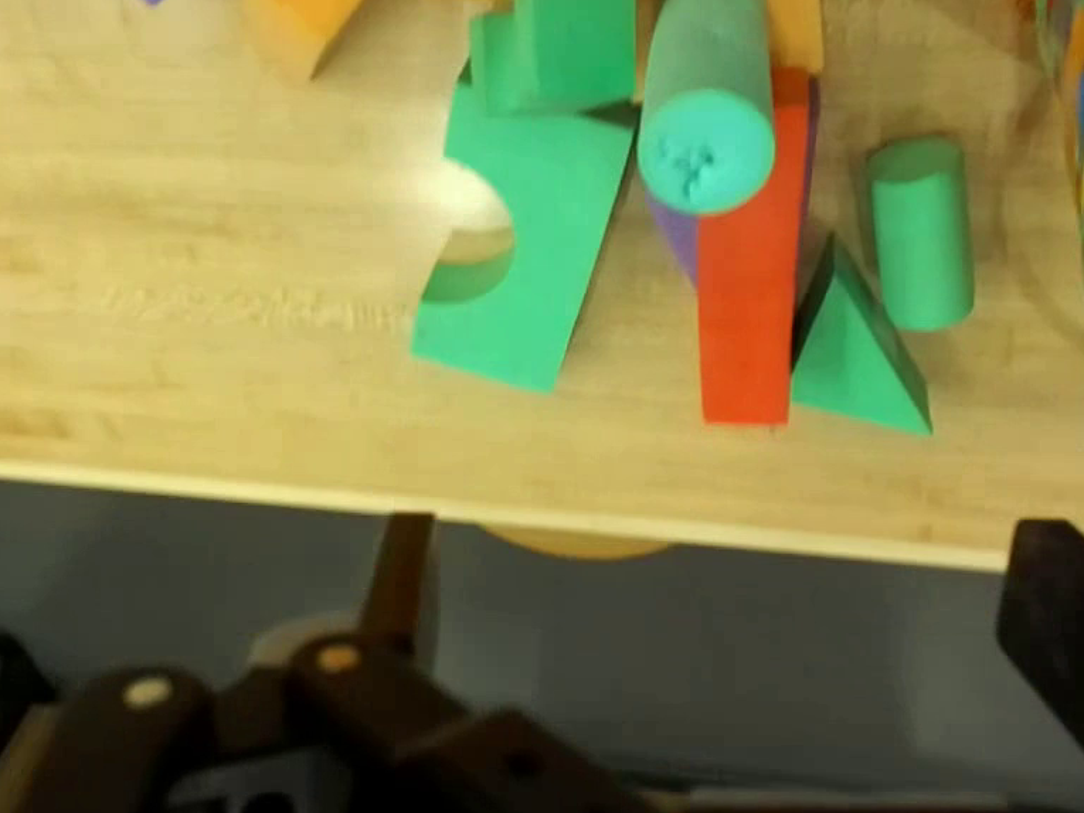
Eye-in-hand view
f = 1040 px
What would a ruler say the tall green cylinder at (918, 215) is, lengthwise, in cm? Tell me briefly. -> Around 7.9cm, longest side.
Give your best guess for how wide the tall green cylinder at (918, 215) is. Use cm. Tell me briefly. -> About 3.5cm, judging by the image.
